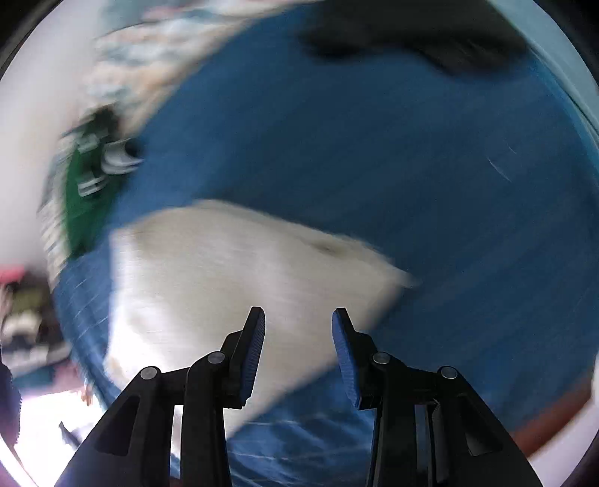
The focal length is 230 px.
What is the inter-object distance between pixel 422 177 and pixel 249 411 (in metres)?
0.277

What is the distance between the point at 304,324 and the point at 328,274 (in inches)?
1.88

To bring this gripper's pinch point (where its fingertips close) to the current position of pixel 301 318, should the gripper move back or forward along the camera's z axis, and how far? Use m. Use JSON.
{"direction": "forward", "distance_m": 0.059}

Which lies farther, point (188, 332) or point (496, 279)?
point (188, 332)

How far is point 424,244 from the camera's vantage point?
15.1 cm

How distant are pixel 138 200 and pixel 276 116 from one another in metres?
0.233

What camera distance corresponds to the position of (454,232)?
142 mm

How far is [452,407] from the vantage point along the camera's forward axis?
0.049 metres

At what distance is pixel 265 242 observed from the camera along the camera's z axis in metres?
0.196

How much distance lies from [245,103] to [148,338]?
319mm

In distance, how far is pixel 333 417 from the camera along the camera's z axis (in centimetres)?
17.4

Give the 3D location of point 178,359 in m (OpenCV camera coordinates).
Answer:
(-0.149, 0.130, 0.238)

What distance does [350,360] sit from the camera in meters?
0.082

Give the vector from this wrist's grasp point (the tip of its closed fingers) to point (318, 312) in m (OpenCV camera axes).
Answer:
(0.015, 0.010, 0.053)

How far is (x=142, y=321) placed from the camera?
0.856 ft

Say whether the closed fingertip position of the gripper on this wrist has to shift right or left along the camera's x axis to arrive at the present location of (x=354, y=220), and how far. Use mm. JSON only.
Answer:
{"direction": "right", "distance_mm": 40}

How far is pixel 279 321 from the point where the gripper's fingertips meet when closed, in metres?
0.071

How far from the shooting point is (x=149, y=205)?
0.846 ft

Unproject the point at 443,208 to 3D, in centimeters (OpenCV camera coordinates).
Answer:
(10.7, -3.4, 14.6)

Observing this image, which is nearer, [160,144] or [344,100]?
[344,100]

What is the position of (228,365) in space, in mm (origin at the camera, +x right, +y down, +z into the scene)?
(-26, 41, 77)

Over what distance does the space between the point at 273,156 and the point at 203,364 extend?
0.172 metres

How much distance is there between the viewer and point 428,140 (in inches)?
5.63

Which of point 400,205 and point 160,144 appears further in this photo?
point 160,144

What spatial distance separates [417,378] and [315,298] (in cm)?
12.1
